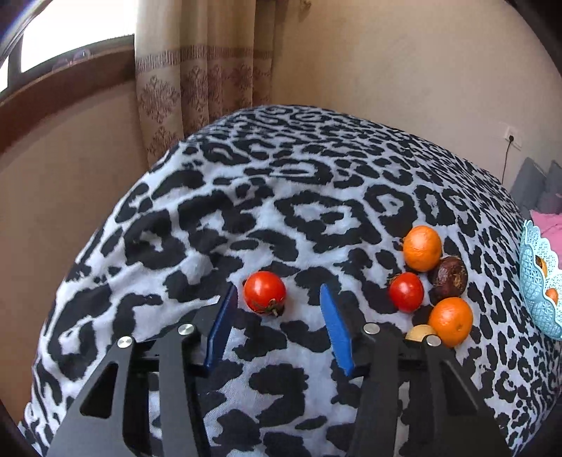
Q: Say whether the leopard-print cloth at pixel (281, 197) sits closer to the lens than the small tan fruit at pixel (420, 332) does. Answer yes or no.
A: No
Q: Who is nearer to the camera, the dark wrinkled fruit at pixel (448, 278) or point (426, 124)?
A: It looks like the dark wrinkled fruit at pixel (448, 278) is nearer.
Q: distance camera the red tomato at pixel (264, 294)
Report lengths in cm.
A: 12 cm from the camera.
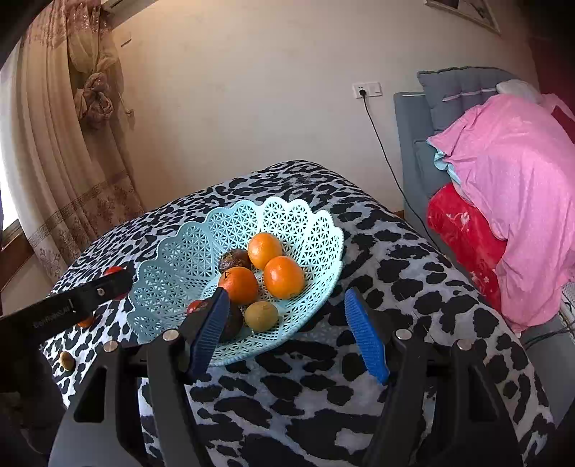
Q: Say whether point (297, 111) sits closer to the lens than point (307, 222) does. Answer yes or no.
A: No
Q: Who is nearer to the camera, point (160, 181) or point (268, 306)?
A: It looks like point (268, 306) is nearer.
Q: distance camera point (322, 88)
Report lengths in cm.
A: 101 cm from the camera.
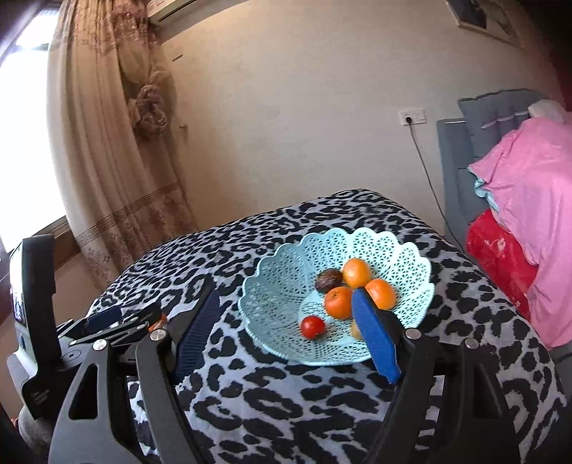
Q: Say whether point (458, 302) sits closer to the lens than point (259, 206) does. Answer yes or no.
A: Yes
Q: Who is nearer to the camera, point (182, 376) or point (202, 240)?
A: It looks like point (182, 376) is nearer.
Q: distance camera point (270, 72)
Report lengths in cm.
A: 102 cm from the camera.
